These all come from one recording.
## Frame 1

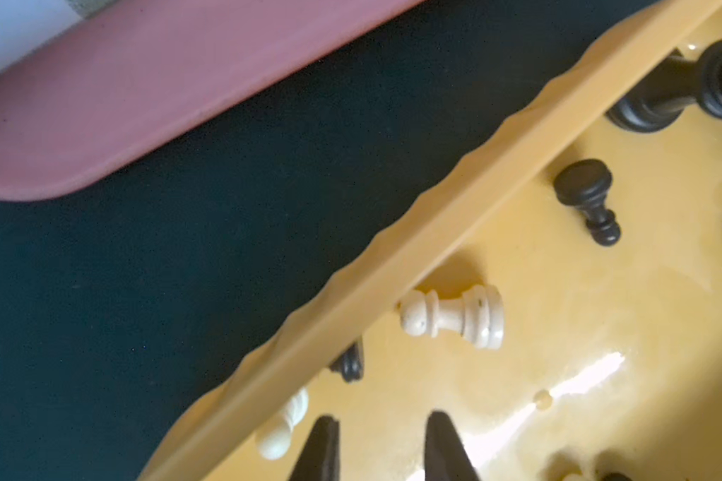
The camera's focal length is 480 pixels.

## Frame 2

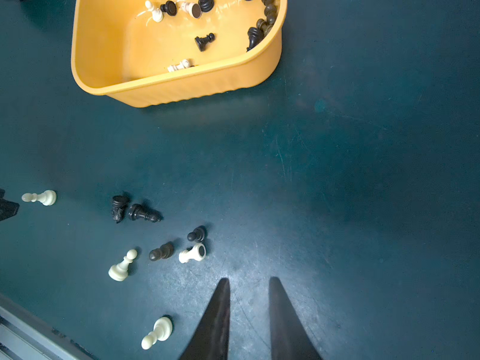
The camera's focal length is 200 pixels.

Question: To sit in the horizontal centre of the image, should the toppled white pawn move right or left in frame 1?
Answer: left

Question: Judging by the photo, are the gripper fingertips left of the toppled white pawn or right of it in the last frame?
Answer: right

